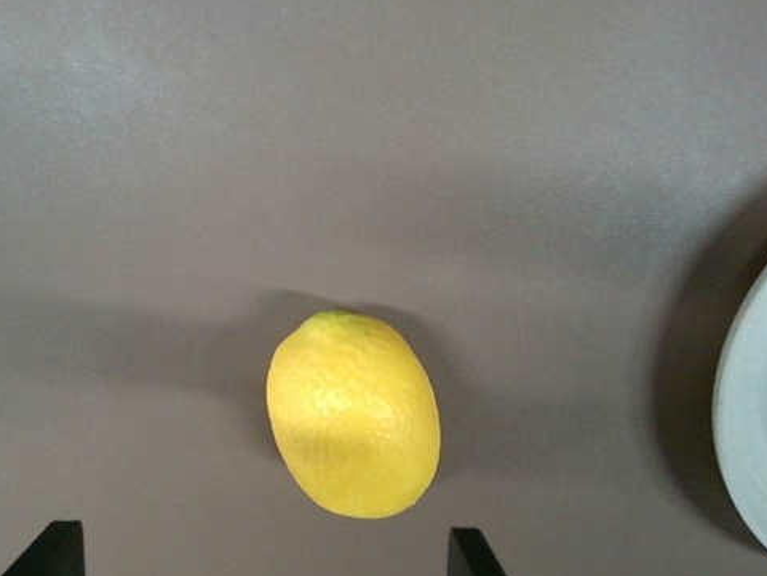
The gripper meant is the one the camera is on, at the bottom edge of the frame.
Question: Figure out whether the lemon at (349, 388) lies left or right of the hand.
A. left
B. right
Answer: B. right

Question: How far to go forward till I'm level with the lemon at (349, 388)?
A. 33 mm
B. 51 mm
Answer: B. 51 mm

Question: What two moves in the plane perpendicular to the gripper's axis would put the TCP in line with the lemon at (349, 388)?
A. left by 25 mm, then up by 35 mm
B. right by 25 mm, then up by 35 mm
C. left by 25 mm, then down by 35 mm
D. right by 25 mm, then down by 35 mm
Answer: B. right by 25 mm, then up by 35 mm

